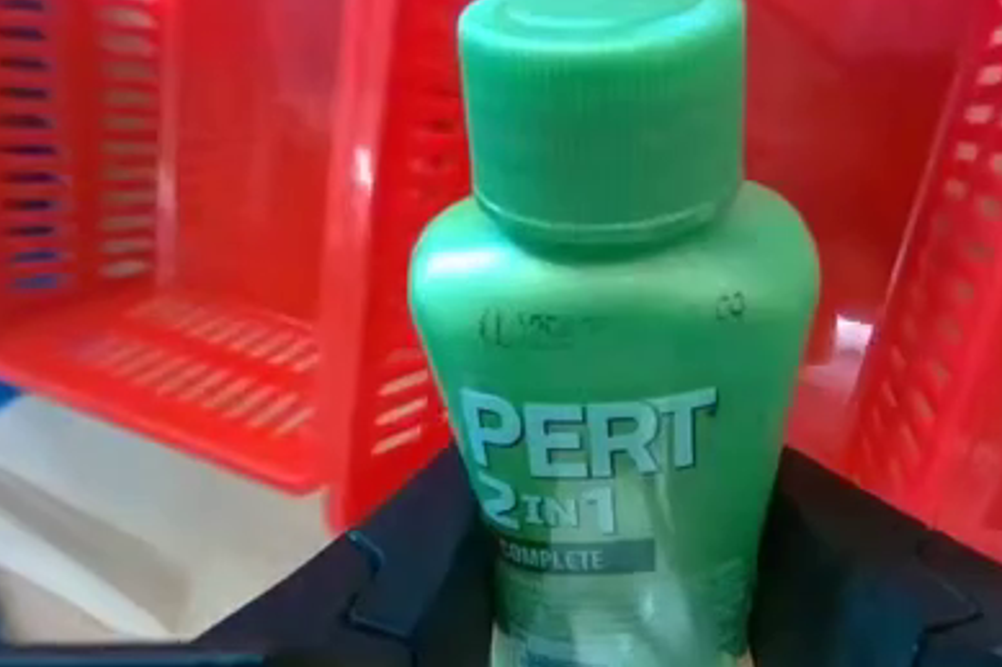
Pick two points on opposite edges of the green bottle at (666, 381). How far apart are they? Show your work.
Real size ≈ 3.2 cm
Endpoints: (436, 381), (797, 381)
Apparent size = 797 - 436 = 361 px
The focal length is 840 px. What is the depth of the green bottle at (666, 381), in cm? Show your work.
Depth = focal length · real size / apparent size = 840 · 3.2 / 361 = 7.4 cm
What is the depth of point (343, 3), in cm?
19.7
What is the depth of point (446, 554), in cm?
7.0
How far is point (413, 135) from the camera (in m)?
0.156
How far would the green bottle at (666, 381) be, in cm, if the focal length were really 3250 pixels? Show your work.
Depth = focal length · real size / apparent size = 3250 · 3.2 / 361 = 28.8 cm
